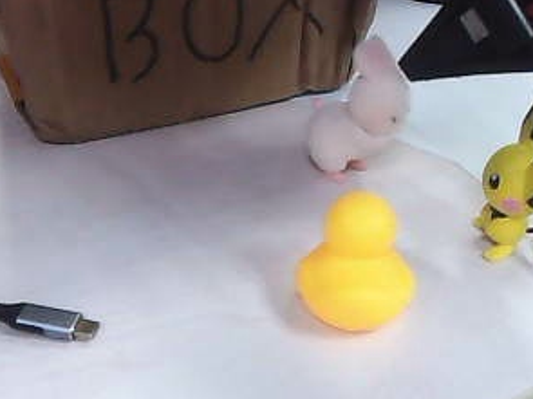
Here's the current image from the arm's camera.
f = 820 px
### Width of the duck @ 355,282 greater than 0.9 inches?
yep

